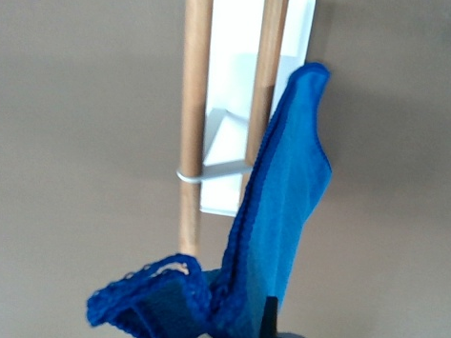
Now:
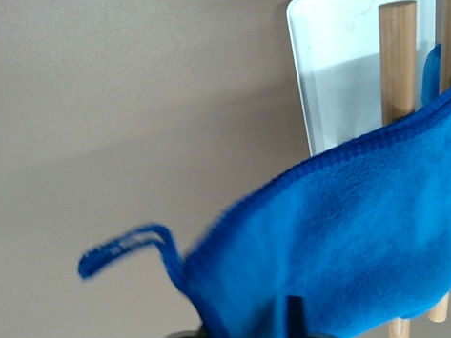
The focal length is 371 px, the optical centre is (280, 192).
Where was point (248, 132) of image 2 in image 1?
[138, 69]
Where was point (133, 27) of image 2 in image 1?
out of view
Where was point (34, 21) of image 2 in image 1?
out of view
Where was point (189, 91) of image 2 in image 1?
[94, 13]
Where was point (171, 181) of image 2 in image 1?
[60, 86]
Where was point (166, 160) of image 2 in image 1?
[60, 66]
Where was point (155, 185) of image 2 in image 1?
[46, 84]
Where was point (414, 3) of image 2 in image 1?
out of view
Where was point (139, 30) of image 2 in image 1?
out of view
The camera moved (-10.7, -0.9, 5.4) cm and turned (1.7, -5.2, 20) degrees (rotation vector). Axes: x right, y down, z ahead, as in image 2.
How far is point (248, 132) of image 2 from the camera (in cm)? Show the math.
Same point in image 1: (138, 69)
Lens distortion: small
Without the rotation = (138, 69) rotated by (-1.7, 5.2, -20) degrees = (146, 133)
Parallax in x = 146 - 248 = -102 px
Pixels from centre = 146 - 280 = -134 px
Depth = (focal length × move right - pixels from centre × move ahead) / parallax = (371 × (-10.7) - (-134) × 5.4) / (-102) = (-3969.7 - (-723.6)) / (-102) = -3246.1 / (-102) = 31.8 cm
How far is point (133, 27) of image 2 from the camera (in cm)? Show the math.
Same point in image 1: out of view, so can't triangulate
Depth ≈ 26.6 cm
